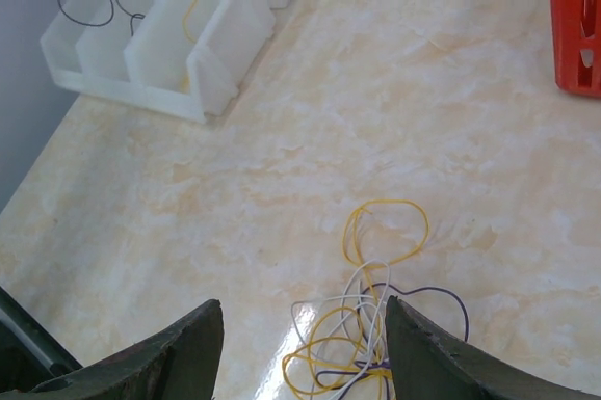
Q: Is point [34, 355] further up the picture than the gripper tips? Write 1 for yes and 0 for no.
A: 0.
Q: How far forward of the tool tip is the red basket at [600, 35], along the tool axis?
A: About 19.0 cm.
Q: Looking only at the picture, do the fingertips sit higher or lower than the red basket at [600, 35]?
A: Lower.
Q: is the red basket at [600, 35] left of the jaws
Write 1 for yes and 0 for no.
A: 0
